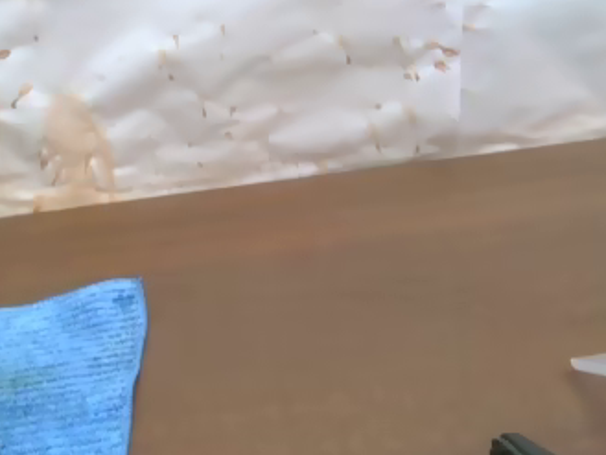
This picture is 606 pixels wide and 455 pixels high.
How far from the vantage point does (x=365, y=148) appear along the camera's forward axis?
620 mm

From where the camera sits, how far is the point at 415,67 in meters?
0.597

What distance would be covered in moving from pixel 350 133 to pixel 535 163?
178 millimetres

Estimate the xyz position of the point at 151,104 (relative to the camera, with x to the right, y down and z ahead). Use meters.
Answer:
(-0.145, -0.118, 0.563)

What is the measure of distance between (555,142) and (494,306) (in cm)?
31.5

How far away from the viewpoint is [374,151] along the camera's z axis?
0.623 metres

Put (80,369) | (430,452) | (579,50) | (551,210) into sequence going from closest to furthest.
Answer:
(430,452) < (80,369) < (551,210) < (579,50)

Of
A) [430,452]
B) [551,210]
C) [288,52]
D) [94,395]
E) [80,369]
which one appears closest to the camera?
[430,452]

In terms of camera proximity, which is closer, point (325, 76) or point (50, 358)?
point (50, 358)

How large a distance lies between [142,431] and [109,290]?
13.3cm

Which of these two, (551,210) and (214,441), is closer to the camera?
(214,441)

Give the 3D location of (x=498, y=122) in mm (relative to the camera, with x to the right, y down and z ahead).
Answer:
(194, -105, 637)

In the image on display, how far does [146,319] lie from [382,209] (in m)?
0.238

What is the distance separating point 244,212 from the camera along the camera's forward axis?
0.549 m

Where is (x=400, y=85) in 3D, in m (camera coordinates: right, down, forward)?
(0.092, -0.137, 0.600)

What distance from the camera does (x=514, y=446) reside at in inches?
3.52

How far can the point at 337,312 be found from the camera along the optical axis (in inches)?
16.08

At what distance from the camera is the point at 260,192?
0.585m

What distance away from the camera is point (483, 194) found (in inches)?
21.96

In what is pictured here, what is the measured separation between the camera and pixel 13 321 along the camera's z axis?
40.8cm

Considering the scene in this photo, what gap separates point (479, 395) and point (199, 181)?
14.17 inches

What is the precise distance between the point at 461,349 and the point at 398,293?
6.7cm

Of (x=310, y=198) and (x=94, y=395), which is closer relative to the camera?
(x=94, y=395)
